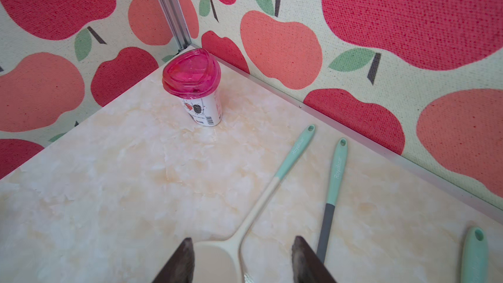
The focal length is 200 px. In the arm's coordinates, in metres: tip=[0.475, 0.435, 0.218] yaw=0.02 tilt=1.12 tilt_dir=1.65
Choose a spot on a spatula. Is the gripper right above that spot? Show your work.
Spatula: at (218, 274)
Spot straight below the gripper: (259, 279)
Error right in the picture ≈ -0.053 m
Error up in the picture ≈ 0.004 m
Picture right, in the arm's axes = (cos(yaw), sin(yaw)) = (cos(0.02), sin(0.02)) = (1.000, 0.020)
Picture up, in the arm's axes = (-sin(yaw), cos(yaw)) = (-0.020, 1.000)
Move = error right × picture right + error up × picture up = -0.053 × (1.000, 0.020) + 0.004 × (-0.020, 1.000) = (-0.053, 0.003) m
Goal = tip + move = (0.475, 0.435) + (-0.053, 0.003) = (0.422, 0.438) m
Distance to move = √((-0.053)² + 0.003²) = 0.053 m
Lined up (within 0.02 m)? 0.053 ≥ 0.02, so no
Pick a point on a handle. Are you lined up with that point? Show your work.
Handle: at (476, 248)
Spot straight below the gripper: (259, 279)
Error right in the picture ≈ 0.254 m
Error up in the picture ≈ 0.026 m
Picture right, in the arm's axes = (cos(yaw), sin(yaw)) = (cos(0.02), sin(0.02)) = (1.000, 0.020)
Picture up, in the arm's axes = (-sin(yaw), cos(yaw)) = (-0.020, 1.000)
Move = error right × picture right + error up × picture up = 0.254 × (1.000, 0.020) + 0.026 × (-0.020, 1.000) = (0.253, 0.031) m
Goal = tip + move = (0.475, 0.435) + (0.253, 0.031) = (0.728, 0.466) m
Distance to move = √(0.253² + 0.031²) = 0.255 m
Lined up (within 0.02 m)? 0.255 ≥ 0.02, so no
